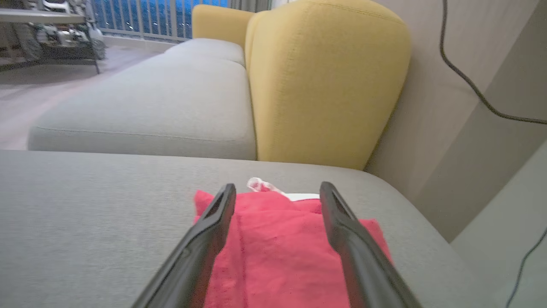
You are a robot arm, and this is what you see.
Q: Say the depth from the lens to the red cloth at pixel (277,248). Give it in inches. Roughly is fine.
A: 6 inches.
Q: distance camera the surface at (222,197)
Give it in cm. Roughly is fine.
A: 10 centimeters.
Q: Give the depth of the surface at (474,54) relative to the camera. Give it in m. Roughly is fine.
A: 0.35 meters.
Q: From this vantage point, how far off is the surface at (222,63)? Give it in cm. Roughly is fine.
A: 118 centimeters.
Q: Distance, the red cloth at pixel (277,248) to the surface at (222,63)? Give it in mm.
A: 1212 millimeters.
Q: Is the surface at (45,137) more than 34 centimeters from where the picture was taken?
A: Yep.
